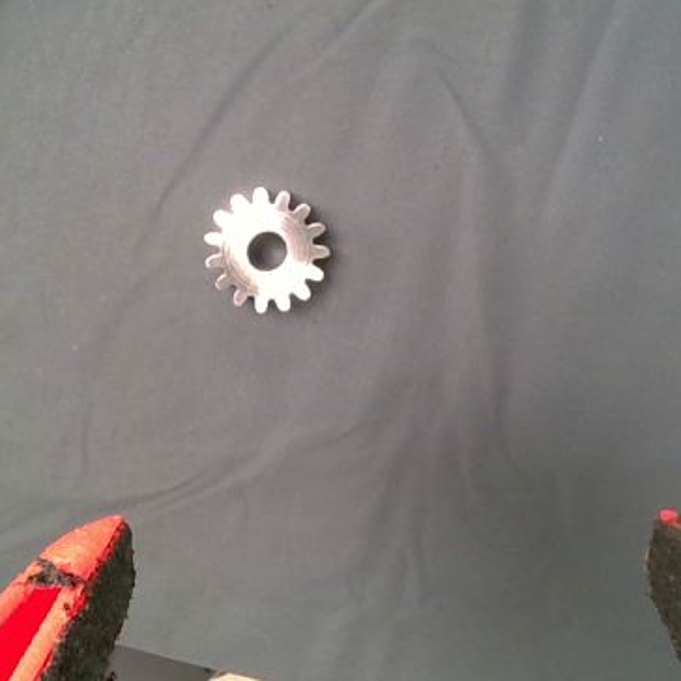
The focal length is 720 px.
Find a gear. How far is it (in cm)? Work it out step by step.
Location: (246, 223)
Opposite edges: (266, 189), (266, 309)
Size in pixels = 309 − 189 = 120 px
True size ≈ 4.9 cm
Distance = focal length × true size / size in pixels = 720 × 4.9 / 120 = 29.4 cm
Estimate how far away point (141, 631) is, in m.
0.355
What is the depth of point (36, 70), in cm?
30.6
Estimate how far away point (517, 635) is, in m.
0.359
